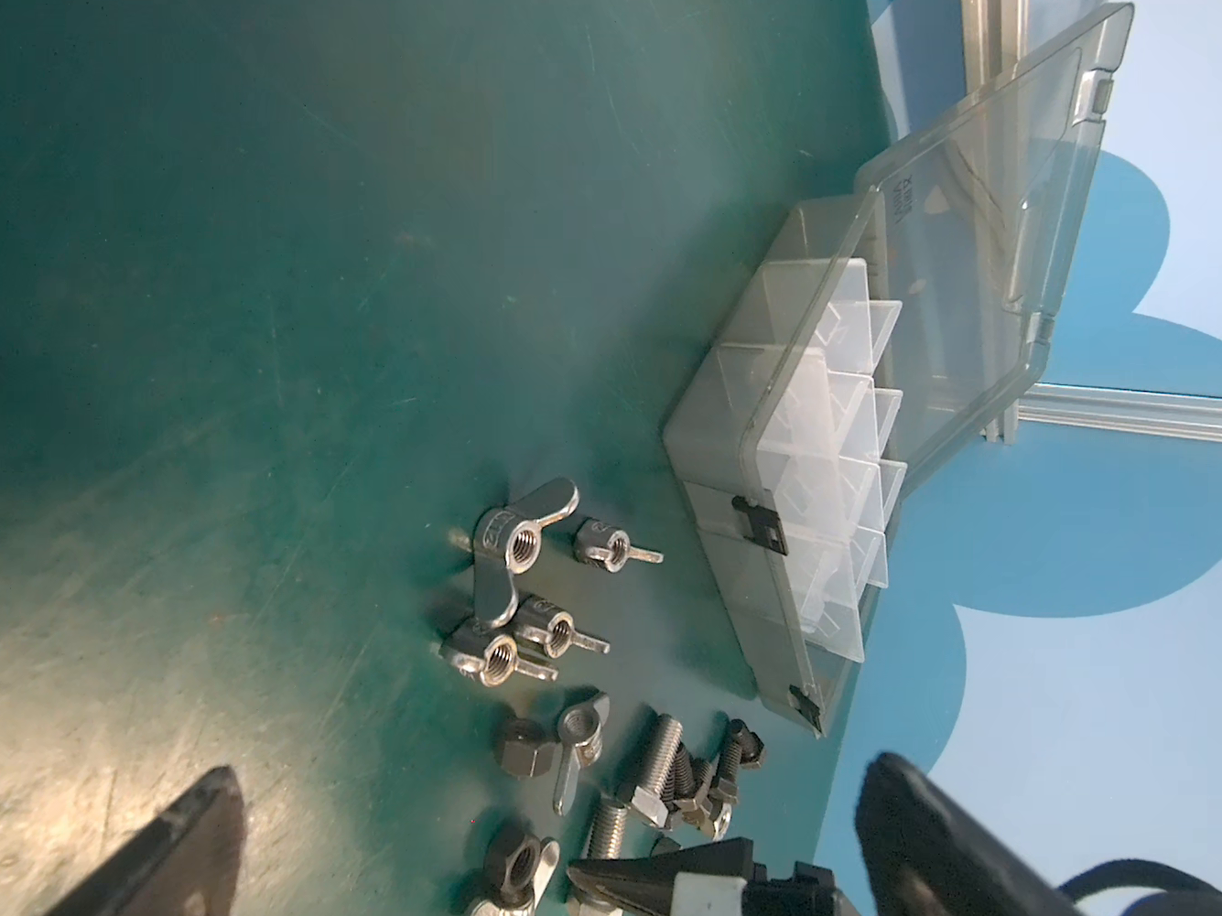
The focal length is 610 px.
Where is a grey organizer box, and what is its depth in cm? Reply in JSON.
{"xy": [804, 406], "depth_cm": 28.7}
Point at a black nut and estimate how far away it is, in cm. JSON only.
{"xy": [529, 749], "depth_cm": 22.4}
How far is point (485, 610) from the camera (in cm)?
19.6
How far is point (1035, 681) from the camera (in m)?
0.697
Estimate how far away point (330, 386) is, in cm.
16.2
